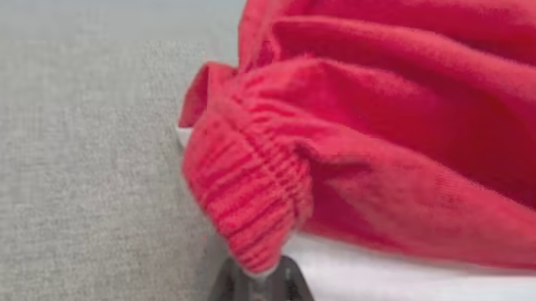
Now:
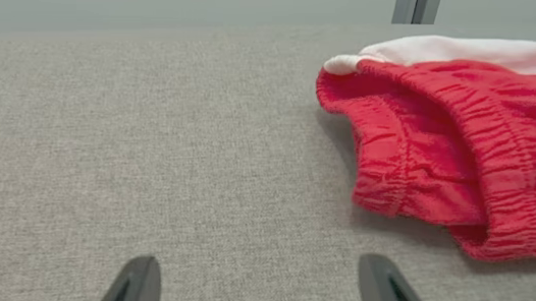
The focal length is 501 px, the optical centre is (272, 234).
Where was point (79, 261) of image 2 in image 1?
out of view
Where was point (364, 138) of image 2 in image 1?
moved
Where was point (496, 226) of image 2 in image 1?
moved
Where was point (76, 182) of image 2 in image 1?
out of view
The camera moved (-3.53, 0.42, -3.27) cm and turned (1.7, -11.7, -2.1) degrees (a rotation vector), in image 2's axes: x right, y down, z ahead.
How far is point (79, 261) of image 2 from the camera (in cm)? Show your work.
Match in image 1: out of view, so can't triangulate
Depth ≈ 18.0 cm
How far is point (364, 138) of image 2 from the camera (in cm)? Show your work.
Match in image 1: it moved, so can't triangulate
Depth ≈ 18.1 cm
